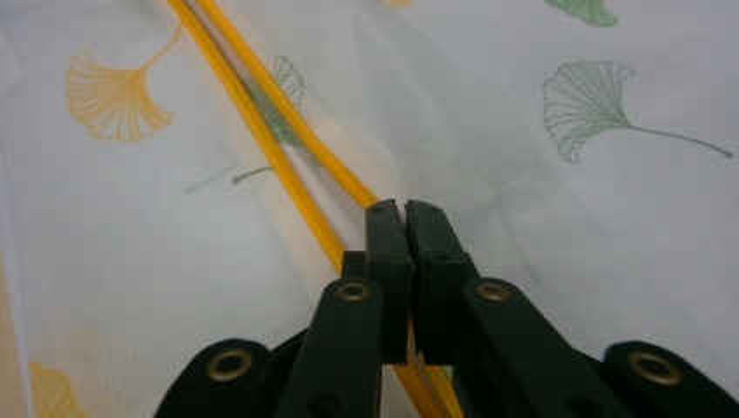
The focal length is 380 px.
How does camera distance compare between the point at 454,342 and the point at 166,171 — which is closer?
the point at 454,342

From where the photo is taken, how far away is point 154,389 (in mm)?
107

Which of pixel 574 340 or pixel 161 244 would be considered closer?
pixel 574 340

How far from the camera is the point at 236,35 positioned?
16.5cm

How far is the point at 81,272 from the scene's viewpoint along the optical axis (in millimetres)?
123

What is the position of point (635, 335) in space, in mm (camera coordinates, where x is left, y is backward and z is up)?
(-77, -109, -37)

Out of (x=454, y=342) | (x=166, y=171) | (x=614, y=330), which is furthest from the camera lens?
(x=166, y=171)

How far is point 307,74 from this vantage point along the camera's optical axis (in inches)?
6.20

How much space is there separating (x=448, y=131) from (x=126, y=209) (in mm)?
116

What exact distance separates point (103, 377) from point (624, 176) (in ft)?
0.59

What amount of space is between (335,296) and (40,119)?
0.520 ft

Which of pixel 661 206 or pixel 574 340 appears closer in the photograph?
pixel 574 340

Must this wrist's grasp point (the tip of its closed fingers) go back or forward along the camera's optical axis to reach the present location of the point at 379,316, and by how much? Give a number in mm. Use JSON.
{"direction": "back", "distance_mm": 48}

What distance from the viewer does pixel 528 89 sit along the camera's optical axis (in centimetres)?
14.9

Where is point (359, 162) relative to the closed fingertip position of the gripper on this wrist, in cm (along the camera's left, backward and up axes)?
(1.2, -1.3, 2.2)

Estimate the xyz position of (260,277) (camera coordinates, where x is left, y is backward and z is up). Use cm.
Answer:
(3.4, -12.0, -2.2)

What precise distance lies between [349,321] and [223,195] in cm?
8.8

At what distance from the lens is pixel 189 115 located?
14.9 cm

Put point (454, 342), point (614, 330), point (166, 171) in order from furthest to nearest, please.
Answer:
point (166, 171), point (614, 330), point (454, 342)

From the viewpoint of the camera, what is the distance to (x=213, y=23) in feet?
0.56

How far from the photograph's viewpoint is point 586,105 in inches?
5.73

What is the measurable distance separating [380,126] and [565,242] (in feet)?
0.24

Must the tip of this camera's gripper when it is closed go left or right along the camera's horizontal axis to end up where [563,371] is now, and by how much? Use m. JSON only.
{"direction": "right", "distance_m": 0.018}

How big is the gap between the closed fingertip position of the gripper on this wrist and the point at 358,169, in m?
0.03

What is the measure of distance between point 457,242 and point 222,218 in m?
0.08

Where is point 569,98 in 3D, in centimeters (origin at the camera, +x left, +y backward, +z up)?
(-7.8, -14.7, 4.3)

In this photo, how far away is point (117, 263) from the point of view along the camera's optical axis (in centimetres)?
12.4
